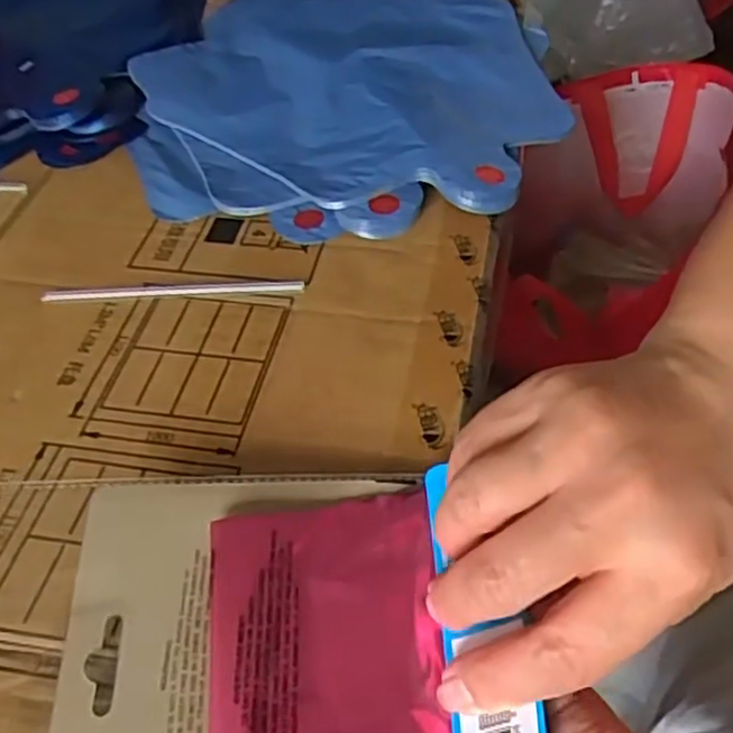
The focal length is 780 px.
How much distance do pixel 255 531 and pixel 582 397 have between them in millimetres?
119

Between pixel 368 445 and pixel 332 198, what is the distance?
0.14m

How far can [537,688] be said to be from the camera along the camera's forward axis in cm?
21.4

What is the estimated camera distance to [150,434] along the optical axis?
1.049 ft

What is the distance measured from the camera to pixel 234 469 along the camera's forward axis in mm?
305

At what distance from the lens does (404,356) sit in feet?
1.10

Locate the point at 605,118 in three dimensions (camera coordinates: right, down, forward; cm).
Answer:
(25.4, -26.4, 79.0)

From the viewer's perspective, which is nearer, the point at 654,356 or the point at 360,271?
the point at 654,356

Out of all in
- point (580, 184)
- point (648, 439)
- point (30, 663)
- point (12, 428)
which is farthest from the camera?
point (580, 184)

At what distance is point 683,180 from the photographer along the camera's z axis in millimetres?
800

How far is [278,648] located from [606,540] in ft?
0.36

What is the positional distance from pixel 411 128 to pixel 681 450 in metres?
0.27

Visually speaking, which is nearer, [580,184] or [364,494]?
[364,494]

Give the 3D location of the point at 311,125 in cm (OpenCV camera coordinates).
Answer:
(-3.1, -13.8, 43.7)

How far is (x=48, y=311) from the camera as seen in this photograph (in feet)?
1.20

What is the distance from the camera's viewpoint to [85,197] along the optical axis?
42.4 cm

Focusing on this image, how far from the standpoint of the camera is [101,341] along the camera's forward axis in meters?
0.35

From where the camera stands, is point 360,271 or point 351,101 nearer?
point 360,271

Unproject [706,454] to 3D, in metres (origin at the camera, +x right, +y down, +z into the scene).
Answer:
(0.094, 0.024, 0.210)

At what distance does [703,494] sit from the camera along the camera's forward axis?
20.2cm

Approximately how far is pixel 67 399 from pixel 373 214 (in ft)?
0.52

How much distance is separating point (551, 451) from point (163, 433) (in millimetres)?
169

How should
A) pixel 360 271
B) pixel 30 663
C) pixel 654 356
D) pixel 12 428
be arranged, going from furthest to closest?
pixel 360 271 → pixel 12 428 → pixel 30 663 → pixel 654 356
